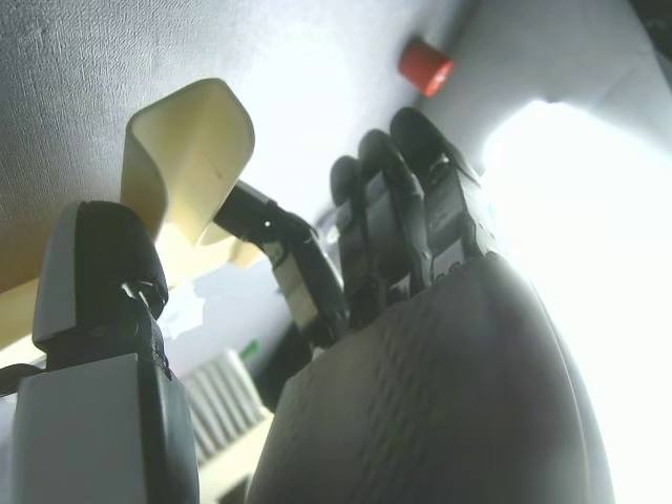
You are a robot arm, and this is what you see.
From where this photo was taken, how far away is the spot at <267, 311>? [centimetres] Approximately 45.7 cm.
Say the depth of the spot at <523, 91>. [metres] Approximately 0.284 m.
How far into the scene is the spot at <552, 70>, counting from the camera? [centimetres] Approximately 26.5 cm.
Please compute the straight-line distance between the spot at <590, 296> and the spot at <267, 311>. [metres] Approximately 0.378 m.
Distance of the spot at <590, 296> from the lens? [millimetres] Approximately 352 mm.
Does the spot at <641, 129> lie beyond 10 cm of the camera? Yep.
